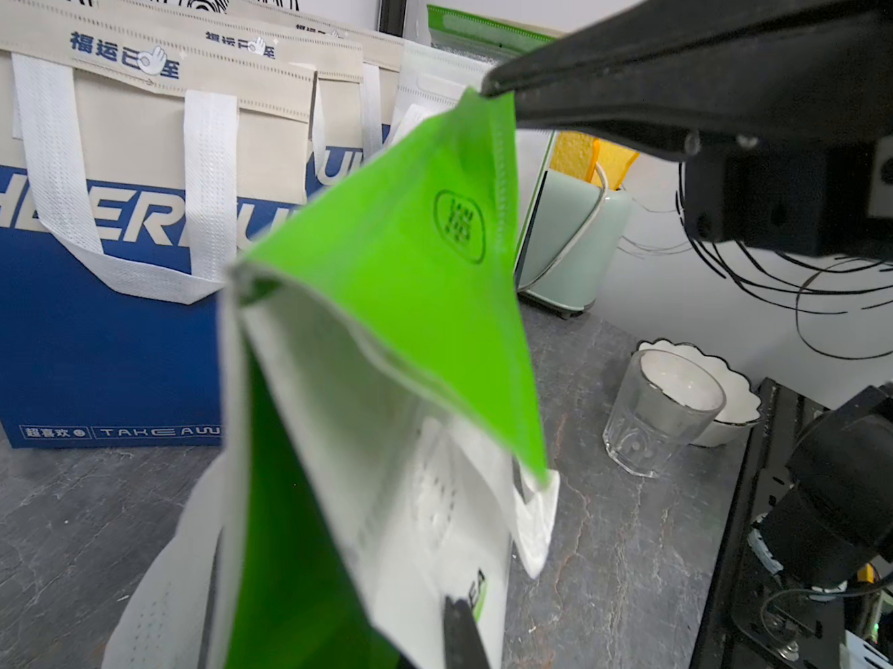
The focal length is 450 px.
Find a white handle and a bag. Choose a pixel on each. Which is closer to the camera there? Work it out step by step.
White handle: pixel (44, 80), depth ~ 23.6 cm
Bag: pixel (84, 312), depth ~ 27.5 cm
Comparison: 23.6 < 27.5
Answer: white handle
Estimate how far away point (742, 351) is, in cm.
62.6
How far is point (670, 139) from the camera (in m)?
0.135
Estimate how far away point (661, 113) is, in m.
0.100
